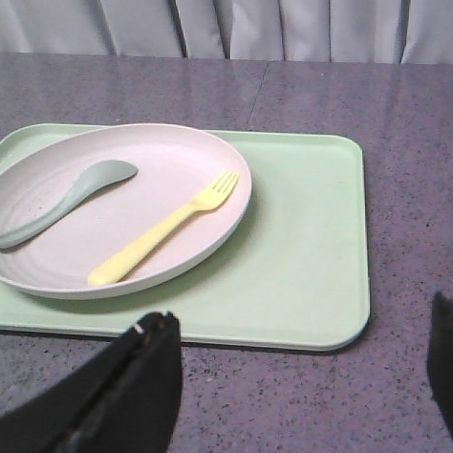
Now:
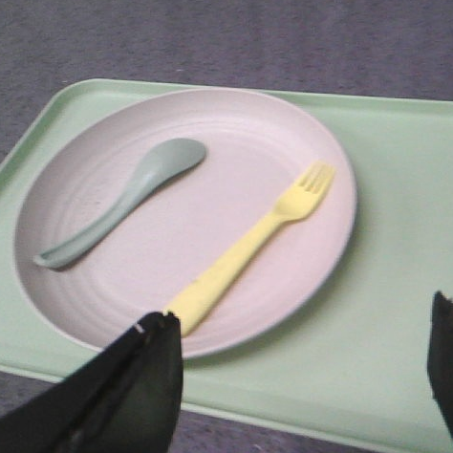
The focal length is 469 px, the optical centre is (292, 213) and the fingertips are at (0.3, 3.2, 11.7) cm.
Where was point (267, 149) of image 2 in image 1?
[187, 167]
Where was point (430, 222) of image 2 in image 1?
[310, 210]
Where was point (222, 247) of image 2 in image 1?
[145, 231]
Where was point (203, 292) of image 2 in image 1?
[126, 258]
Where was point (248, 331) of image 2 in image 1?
[157, 280]
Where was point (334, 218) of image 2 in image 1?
[236, 205]
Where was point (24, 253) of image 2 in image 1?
out of view
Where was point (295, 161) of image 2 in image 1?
[209, 173]
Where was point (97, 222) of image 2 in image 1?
[39, 219]
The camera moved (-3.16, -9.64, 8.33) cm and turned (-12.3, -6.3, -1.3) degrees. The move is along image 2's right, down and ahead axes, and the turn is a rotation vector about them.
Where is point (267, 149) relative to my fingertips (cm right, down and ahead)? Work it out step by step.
Same point in image 1: (187, 167)
Lens distortion: small
With the camera's turn undone = (187, 167) rotated by (12.3, 6.3, 1.3) degrees = (239, 61)
Disparity in y = 61 - 149 = -88 px
Pixels from centre = 61 - 213 = -152 px
Depth = (focal length * move down - pixels from centre * move ahead) / disparity = (469 * (-9.64) - (-152) * 8.33) / (-88) = (-4521.16 - (-1266.16)) / (-88) = -3255 / (-88) = 37.0 cm
Right of the camera = (x - centre x) * depth / focal length = (267 - 292) * 37.0 / 469 = -2.0 cm
Down from the camera = (y - centre y) * depth / focal length = (149 - 213) * 37.0 / 469 = -5.0 cm
From the fingertips = (right, down, depth) - fingertips = (-2.0, -5.0, 37.0) - (0.3, 3.2, 11.7) = (-2.3, -8.2, 25.3) cm
Would closing now pinch that exact spot? no
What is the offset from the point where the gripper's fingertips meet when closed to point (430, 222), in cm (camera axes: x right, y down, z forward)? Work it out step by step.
Same point in image 1: (310, 210)
Lens distortion: small
With the camera's turn undone = (310, 210) rotated by (12.3, 6.3, 1.3) degrees = (365, 108)
Disparity in y = 108 - 222 = -114 px
Pixels from centre = 108 - 213 = -105 px
Depth = (focal length * move down - pixels from centre * move ahead) / disparity = (469 * (-9.64) - (-105) * 8.33) / (-114) = (-4521.16 - (-874.65)) / (-114) = -3646.51 / (-114) = 32.0 cm
Right of the camera = (x - centre x) * depth / focal length = (430 - 292) * 32.0 / 469 = 9.4 cm
Down from the camera = (y - centre y) * depth / focal length = (222 - 213) * 32.0 / 469 = 0.6 cm
From the fingertips = (right, down, depth) - fingertips = (9.4, 0.6, 32.0) - (0.3, 3.2, 11.7) = (9.1, -2.6, 20.3) cm
Would closing now pinch that exact spot? no
